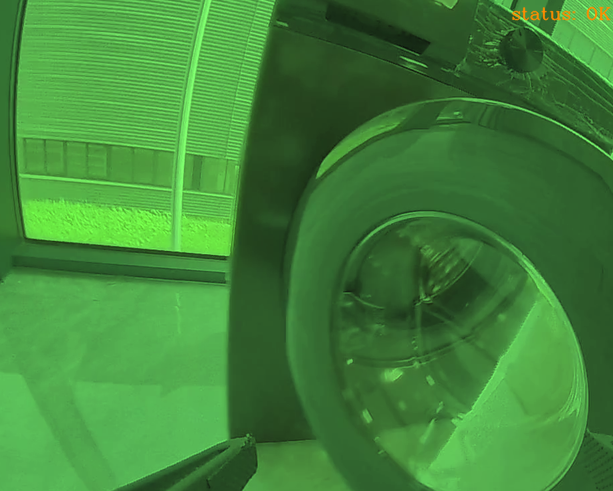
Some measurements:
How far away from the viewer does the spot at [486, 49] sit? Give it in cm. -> 34.3 centimeters.
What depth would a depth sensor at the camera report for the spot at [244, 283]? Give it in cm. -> 46.7 centimeters.
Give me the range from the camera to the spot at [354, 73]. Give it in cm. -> 35.6 centimeters.
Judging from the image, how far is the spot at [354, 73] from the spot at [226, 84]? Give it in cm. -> 67.9 centimeters.
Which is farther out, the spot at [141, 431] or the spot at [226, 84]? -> The spot at [226, 84].
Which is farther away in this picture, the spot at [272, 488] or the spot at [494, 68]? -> The spot at [272, 488].
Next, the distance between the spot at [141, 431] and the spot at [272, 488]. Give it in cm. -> 28.5 centimeters.
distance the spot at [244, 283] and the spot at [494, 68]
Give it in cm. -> 41.7 centimeters.
